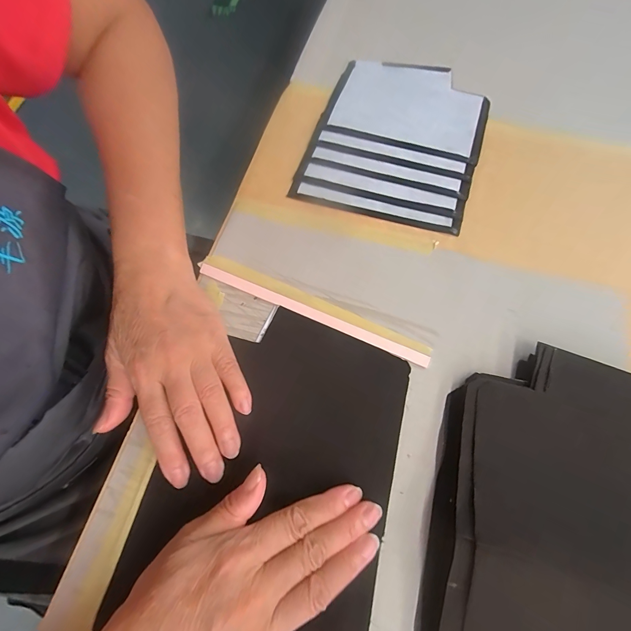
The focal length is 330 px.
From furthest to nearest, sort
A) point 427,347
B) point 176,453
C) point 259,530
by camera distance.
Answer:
point 427,347 > point 176,453 > point 259,530

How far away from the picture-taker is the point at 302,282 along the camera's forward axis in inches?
12.10

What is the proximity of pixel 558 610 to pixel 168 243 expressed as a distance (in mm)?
355

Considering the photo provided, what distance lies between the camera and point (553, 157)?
0.37 meters

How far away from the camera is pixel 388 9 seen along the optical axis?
859 millimetres

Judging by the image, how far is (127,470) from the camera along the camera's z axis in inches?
9.90

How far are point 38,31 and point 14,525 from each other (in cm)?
40.4

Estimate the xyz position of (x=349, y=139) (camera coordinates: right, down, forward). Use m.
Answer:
(0.037, -0.188, 0.356)

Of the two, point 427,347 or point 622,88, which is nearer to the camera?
point 427,347

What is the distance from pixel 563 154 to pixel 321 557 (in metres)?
0.46

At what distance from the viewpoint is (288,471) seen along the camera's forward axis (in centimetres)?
37.4

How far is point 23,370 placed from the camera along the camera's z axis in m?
0.21

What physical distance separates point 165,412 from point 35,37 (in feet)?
0.83

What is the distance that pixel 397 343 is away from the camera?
28.1cm

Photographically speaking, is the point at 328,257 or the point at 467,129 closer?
the point at 328,257

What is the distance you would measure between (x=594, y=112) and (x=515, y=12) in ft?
0.98

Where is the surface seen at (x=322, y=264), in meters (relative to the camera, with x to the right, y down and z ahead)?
(0.006, -0.048, 0.312)

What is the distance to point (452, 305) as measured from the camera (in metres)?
0.29

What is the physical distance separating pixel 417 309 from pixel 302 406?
0.18 metres

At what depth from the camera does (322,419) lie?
387 millimetres

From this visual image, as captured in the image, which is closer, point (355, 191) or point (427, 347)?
point (427, 347)

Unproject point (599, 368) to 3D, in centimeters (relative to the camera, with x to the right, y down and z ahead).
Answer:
(21.6, 4.1, 25.4)

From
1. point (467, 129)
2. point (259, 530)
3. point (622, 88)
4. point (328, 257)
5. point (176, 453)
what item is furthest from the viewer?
point (622, 88)
